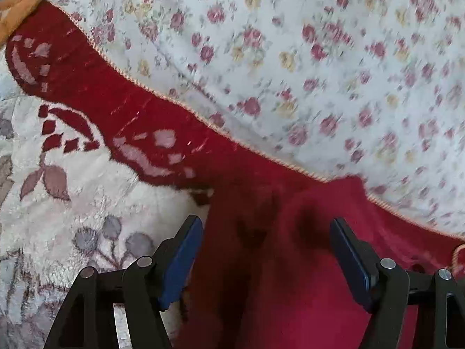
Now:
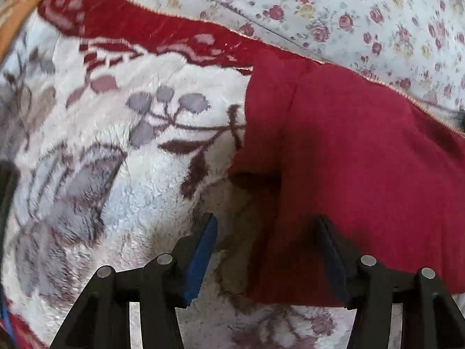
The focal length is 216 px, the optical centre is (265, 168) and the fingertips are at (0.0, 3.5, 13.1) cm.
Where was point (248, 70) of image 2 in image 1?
[205, 195]
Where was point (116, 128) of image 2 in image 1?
[66, 270]
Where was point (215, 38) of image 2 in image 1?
[176, 137]
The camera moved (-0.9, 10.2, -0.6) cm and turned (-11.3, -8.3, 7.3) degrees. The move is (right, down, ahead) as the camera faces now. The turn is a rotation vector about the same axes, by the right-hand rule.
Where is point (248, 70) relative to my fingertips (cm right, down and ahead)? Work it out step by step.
Match in image 1: (205, 195)
Lens distortion: too large to triangulate
Depth ≈ 22.6 cm
Right of the camera ≈ -1.9 cm
Down from the camera ≈ -11.1 cm
From the fingertips = (right, down, depth) − fingertips = (-1.9, -11.1, 22.6) − (0.0, 3.5, 13.1) = (-1.9, -14.6, 9.5) cm
Between the fingers? no
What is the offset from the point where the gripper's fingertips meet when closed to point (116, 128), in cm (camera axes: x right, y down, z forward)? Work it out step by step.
Match in image 1: (66, 270)
Lens distortion: too large to triangulate
Depth ≈ 13.6 cm
Right of the camera ≈ -11.5 cm
Down from the camera ≈ -3.1 cm
From the fingertips = (right, down, depth) − fingertips = (-11.5, -3.1, 13.6) − (0.0, 3.5, 13.1) = (-11.5, -6.6, 0.5) cm
Between the fingers? no
